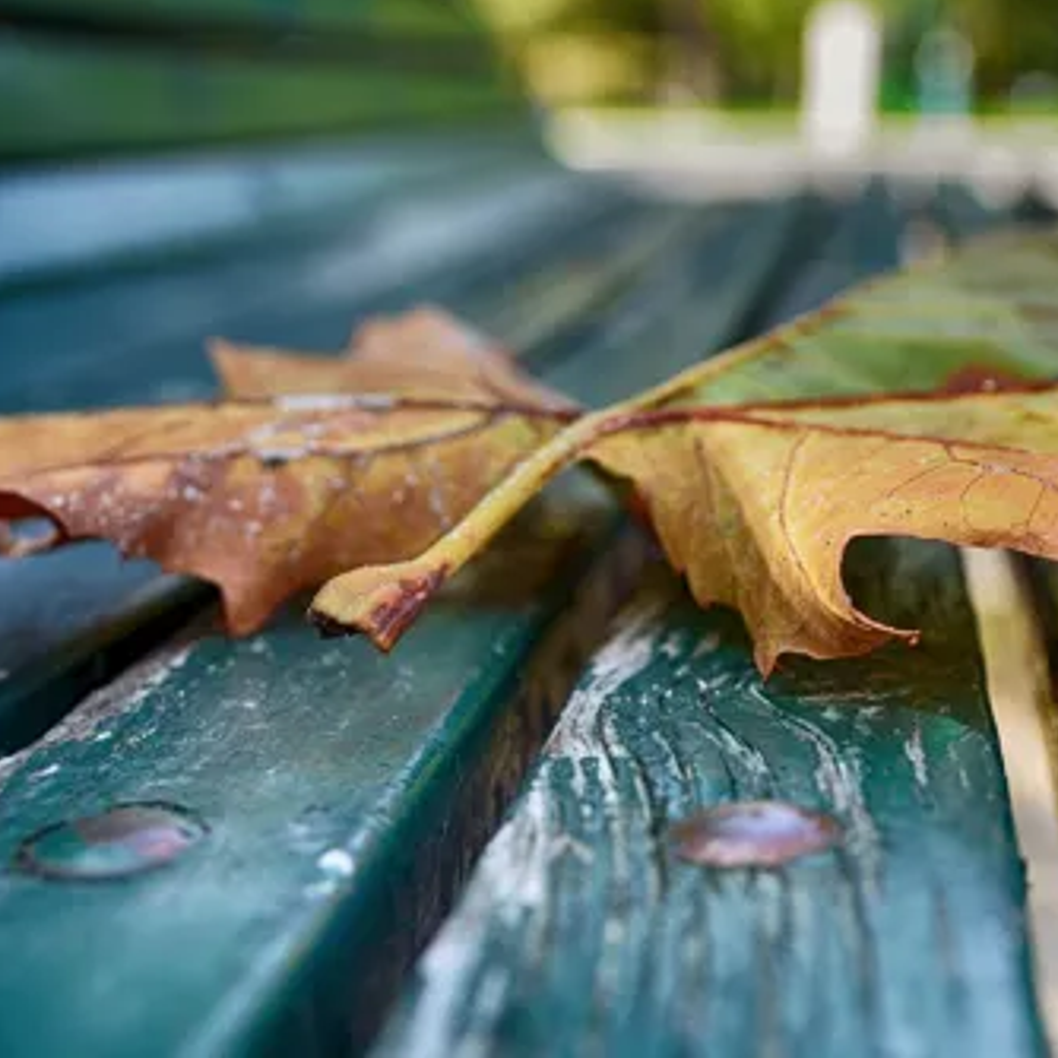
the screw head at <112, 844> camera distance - 27.0 cm
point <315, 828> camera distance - 27.1 cm
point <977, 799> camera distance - 27.6 cm
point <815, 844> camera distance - 26.7 cm
